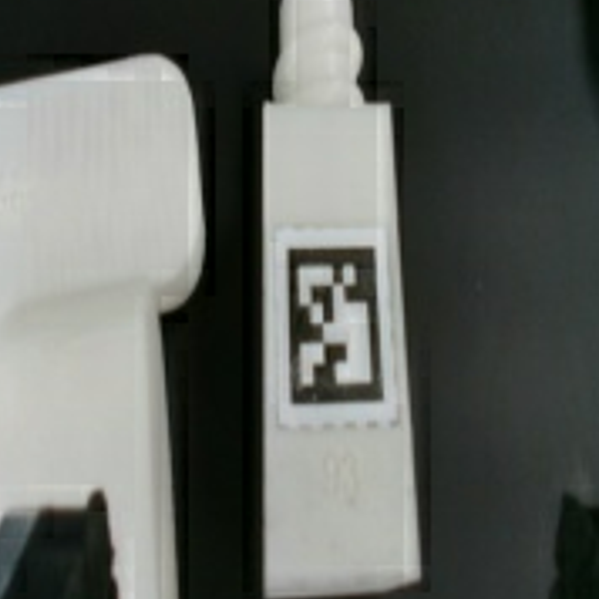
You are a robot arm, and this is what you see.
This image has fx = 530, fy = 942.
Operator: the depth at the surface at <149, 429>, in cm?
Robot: 10.8 centimetres.
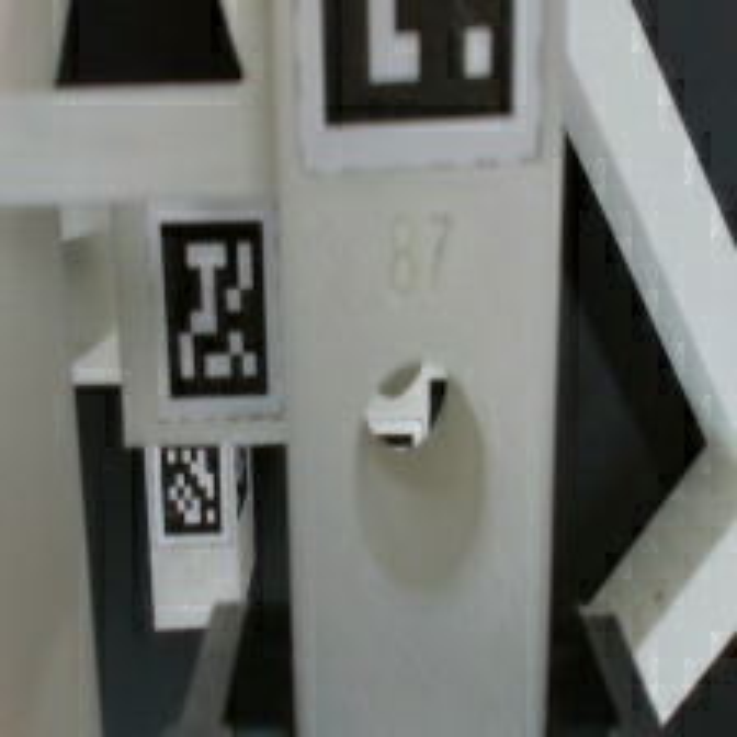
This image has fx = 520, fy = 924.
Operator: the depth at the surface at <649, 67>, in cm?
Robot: 16.4 centimetres.
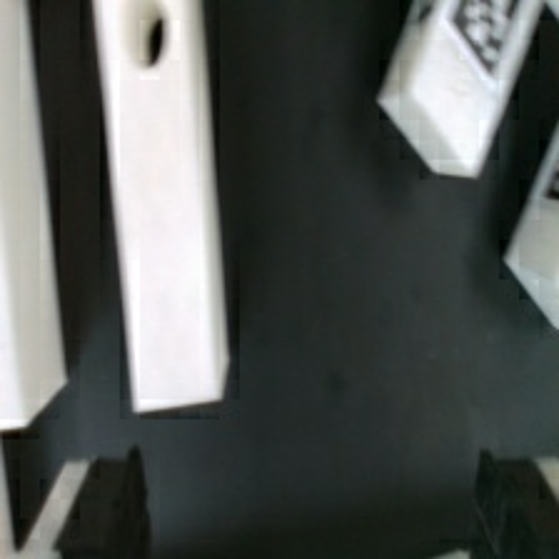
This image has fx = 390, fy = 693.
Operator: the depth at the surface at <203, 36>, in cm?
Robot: 16.2 centimetres.
